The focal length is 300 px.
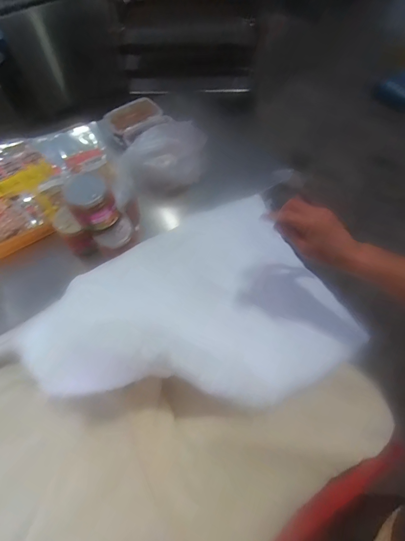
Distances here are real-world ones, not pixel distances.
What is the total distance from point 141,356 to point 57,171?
601 millimetres

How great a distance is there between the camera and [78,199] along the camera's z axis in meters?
0.685

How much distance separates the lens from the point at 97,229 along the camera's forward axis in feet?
2.397

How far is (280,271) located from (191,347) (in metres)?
0.276

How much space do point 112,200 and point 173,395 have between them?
469 mm

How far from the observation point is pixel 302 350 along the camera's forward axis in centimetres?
66.0

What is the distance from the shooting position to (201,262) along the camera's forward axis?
0.767 meters

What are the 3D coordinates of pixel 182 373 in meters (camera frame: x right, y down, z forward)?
(-0.045, 0.232, 0.683)

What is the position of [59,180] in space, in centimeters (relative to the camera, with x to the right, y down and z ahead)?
(-42.0, -26.4, 88.9)

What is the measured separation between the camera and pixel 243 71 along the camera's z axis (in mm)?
1388

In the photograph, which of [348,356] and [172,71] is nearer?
[348,356]

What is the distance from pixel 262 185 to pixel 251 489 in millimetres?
1525

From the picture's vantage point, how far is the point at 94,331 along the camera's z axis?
69.3 centimetres

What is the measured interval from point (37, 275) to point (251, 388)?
75.5cm

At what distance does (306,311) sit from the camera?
66.7cm

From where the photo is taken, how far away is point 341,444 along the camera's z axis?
0.587 m

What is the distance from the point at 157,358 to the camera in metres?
0.697

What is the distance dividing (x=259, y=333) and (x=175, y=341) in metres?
0.197

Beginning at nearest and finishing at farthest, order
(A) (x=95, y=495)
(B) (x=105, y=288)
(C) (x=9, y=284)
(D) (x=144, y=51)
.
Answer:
(A) (x=95, y=495) → (B) (x=105, y=288) → (C) (x=9, y=284) → (D) (x=144, y=51)

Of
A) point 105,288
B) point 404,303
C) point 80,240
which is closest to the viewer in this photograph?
point 404,303

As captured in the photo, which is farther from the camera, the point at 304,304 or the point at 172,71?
the point at 172,71

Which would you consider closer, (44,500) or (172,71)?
(44,500)

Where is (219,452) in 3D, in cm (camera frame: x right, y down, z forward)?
(3.3, 35.4, 59.1)
